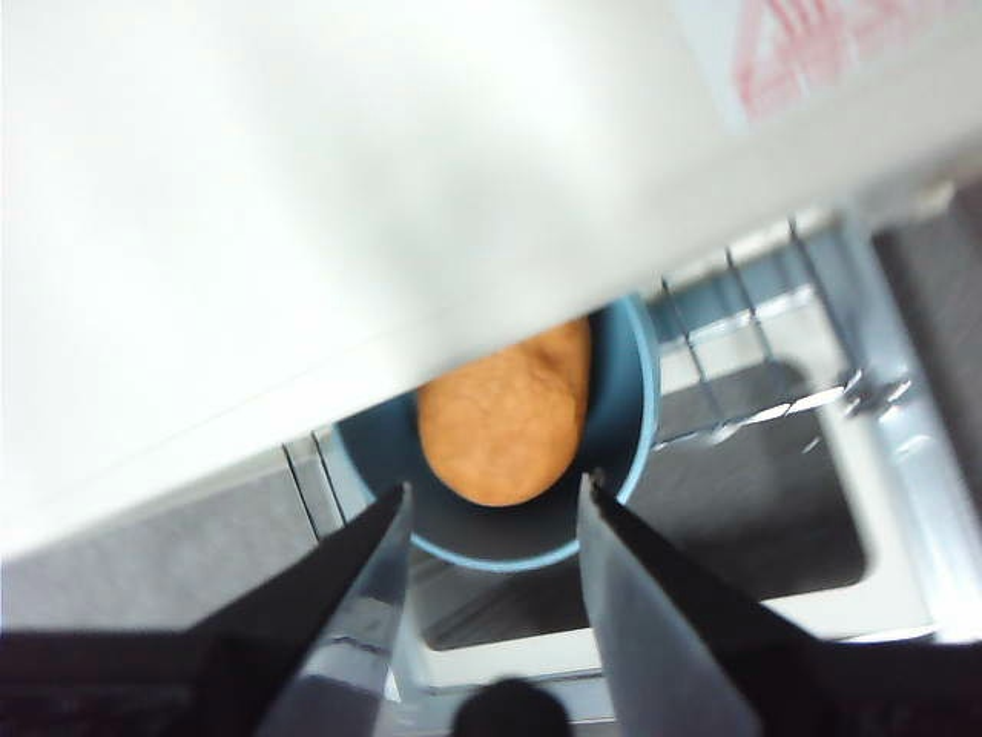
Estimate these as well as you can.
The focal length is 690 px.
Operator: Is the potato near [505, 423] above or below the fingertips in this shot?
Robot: above
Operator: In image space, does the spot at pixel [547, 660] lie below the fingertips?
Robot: yes
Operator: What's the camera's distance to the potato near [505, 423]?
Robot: 0.209 m
